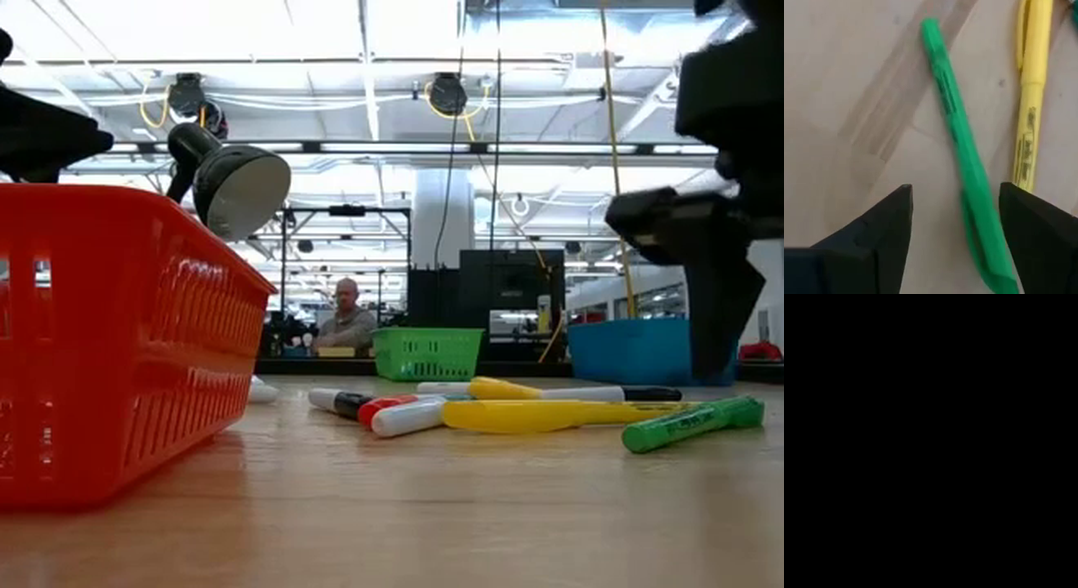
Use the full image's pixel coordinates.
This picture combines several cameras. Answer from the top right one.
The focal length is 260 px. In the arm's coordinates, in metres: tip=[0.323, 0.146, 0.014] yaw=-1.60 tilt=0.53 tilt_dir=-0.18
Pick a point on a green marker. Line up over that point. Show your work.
Green marker: at (961, 159)
Spot straight below the gripper: (945, 192)
Error right in the image ~ 0.007 m
Error up in the image ~ 0.015 m
Image right, in the arm's axes = (cos(yaw), sin(yaw)) = (cos(-1.60), sin(-1.60)) = (-0.029, -1.000)
Image up, in the arm's axes = (-sin(yaw), cos(yaw)) = (1.000, -0.029)
Move = error right * image right + error up * image up = 0.007 * (-0.029, -1.000) + 0.015 * (1.000, -0.029) = (0.015, -0.007) m
New position = tip + move = (0.323, 0.146) + (0.015, -0.007) = (0.338, 0.139) m
Distance to move = sqrt(0.015**2 + (-0.007)**2) = 0.017 m
Lined up already (within 0.02 m)? 0.017 < 0.02, so yes
